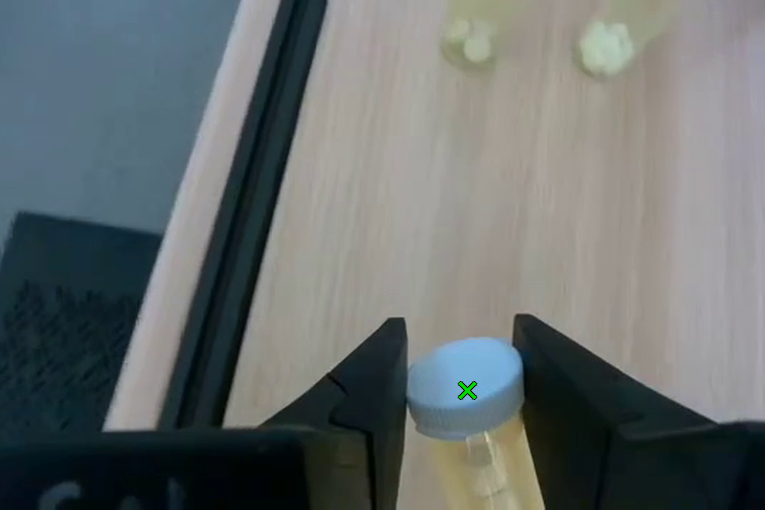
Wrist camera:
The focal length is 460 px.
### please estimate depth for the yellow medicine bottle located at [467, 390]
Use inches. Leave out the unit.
3.6

